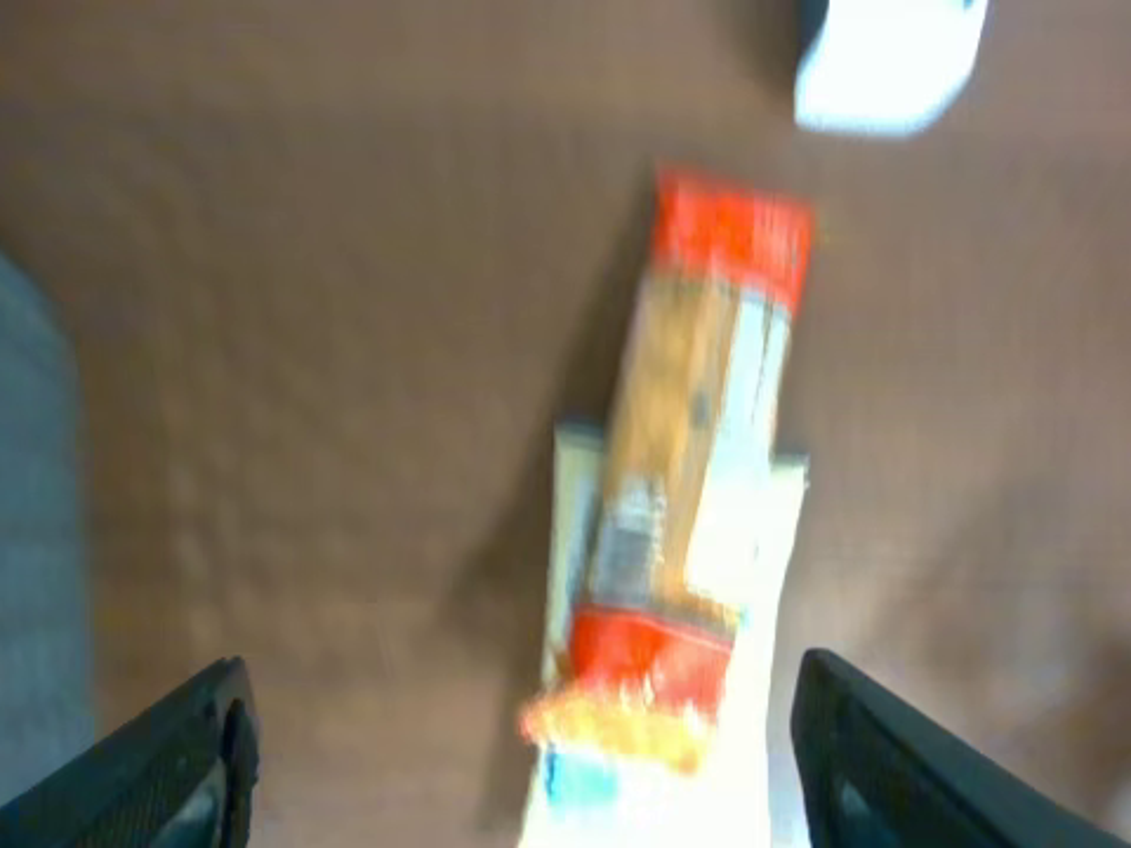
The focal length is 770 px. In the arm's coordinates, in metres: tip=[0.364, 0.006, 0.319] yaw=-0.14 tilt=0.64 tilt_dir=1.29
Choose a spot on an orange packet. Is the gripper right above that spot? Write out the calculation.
Orange packet: at (691, 460)
Going straight down, the gripper lands at: (463, 595)
Error right in the picture ≈ 0.113 m
Error up in the picture ≈ 0.070 m
Picture right, in the arm's axes = (cos(yaw), sin(yaw)) = (cos(-0.14), sin(-0.14)) = (0.990, -0.140)
Picture up, in the arm's axes = (-sin(yaw), cos(yaw)) = (0.140, 0.990)
Move = error right · picture right + error up · picture up = 0.113 · (0.990, -0.140) + 0.070 · (0.140, 0.990) = (0.122, 0.053) m
New position = tip + move = (0.364, 0.006) + (0.122, 0.053) = (0.486, 0.059) m
Distance to move = √(0.122² + 0.053²) = 0.133 m
Lined up (within 0.02 m)? 0.133 ≥ 0.02, so no
